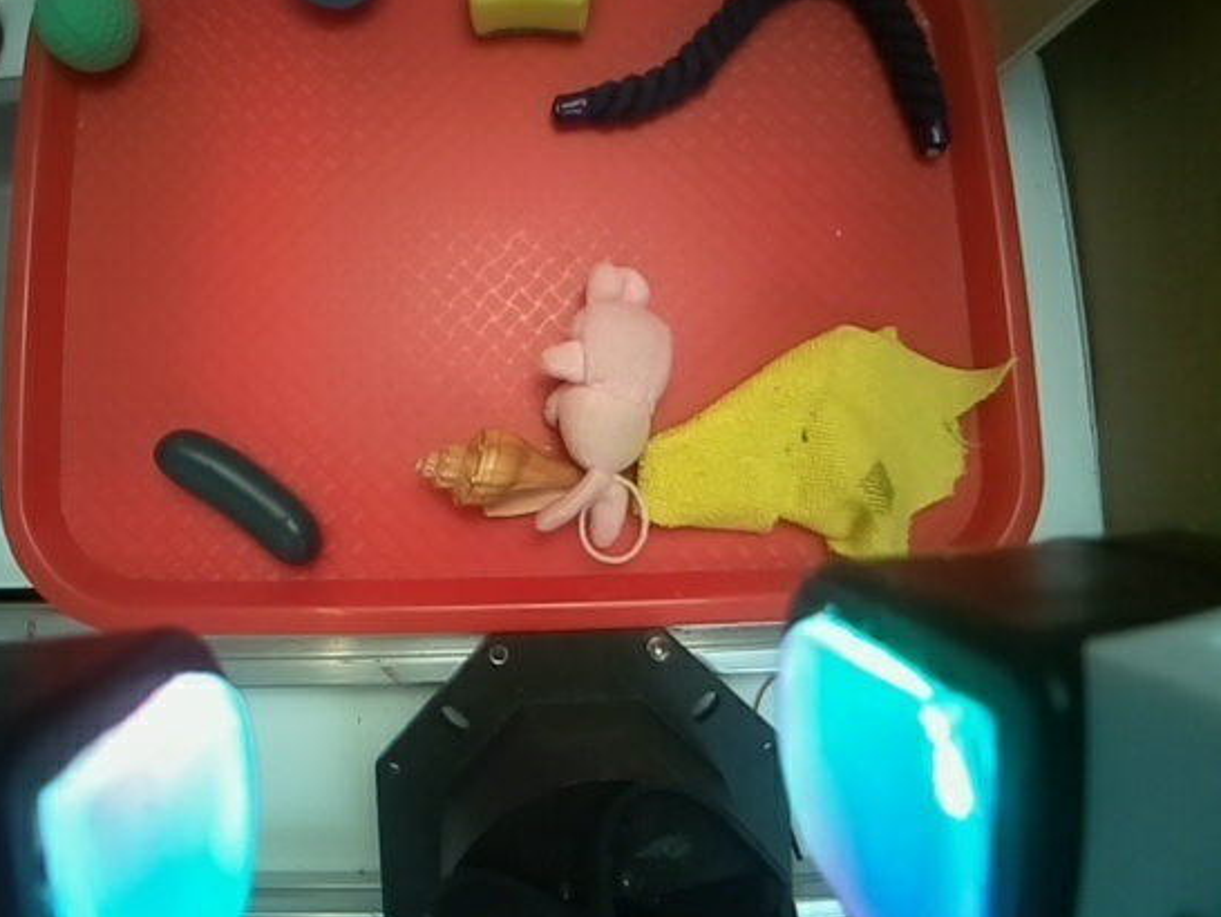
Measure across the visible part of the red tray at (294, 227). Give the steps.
Physical span ≈ 40.4 cm
Edges: (9, 275), (1017, 251)
Apparent span = √((1017 - 9)² + (275 - 251)²) = 1008 px
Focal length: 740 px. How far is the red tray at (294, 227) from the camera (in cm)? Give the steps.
Distance = focal length × physical span / apparent span = 740 × 40.4 / 1008 = 29.7 cm
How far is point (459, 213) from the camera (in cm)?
30.3
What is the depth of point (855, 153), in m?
0.31
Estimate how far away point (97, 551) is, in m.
0.29
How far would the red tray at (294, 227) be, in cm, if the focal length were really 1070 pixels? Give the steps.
Distance = focal length × physical span / apparent span = 1070 × 40.4 / 1008 = 42.9 cm
